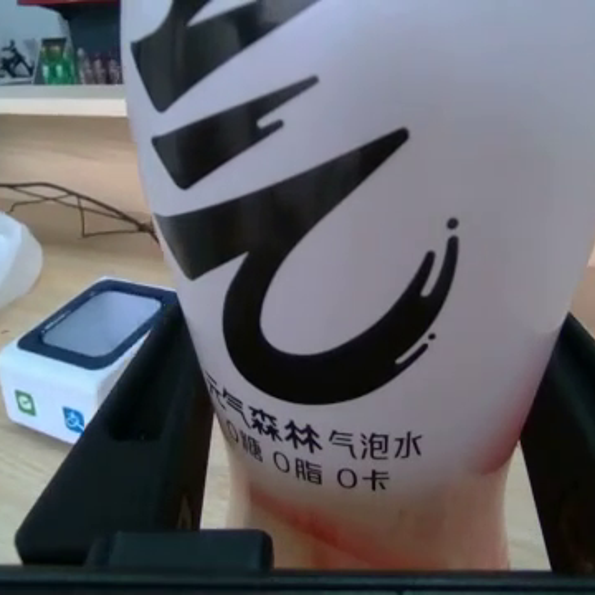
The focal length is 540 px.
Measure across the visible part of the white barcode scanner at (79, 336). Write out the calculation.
True span ~ 12.0 cm
Endpoints: (19, 423), (120, 279)
Span in pixels = sqrt((120 - 19)**2 + (423 - 279)**2) = 176 px
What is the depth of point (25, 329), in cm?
49.2
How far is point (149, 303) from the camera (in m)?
0.382
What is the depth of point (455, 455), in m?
0.082
